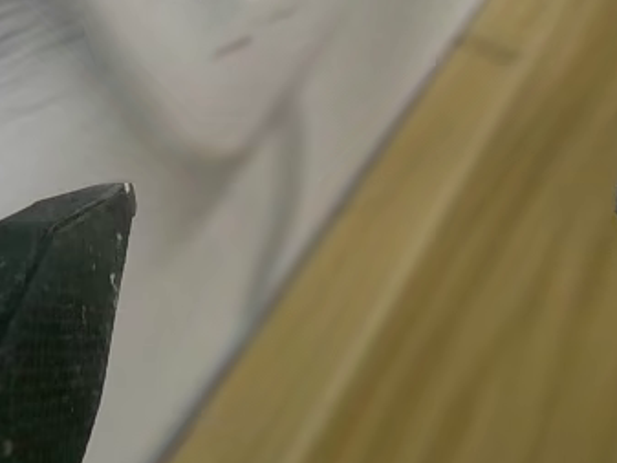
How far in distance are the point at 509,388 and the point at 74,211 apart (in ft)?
1.013

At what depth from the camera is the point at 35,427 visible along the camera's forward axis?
7.2 cm

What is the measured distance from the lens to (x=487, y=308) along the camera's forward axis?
15.10 inches

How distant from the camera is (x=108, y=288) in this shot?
0.307 ft

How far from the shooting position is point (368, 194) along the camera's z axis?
433 mm

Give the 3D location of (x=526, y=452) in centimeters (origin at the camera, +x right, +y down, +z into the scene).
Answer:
(9.8, 9.9, 33.8)

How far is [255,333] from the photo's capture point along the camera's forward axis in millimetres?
377

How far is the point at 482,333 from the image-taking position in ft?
1.230

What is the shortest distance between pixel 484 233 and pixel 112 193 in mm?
338

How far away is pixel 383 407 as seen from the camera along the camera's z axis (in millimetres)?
354

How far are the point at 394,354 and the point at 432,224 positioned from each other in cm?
8.5

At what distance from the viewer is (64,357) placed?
0.258 ft

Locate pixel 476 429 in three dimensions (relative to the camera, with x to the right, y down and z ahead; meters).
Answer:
(0.077, 0.090, 0.346)

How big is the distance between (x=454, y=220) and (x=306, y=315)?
104mm

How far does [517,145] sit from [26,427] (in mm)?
418

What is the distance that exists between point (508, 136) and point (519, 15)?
129 mm

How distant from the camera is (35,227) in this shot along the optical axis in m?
0.079

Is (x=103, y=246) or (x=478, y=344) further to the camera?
(x=478, y=344)

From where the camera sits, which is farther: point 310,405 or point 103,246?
point 310,405

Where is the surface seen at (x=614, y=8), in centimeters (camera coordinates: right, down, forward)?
(23.0, -16.7, 52.8)
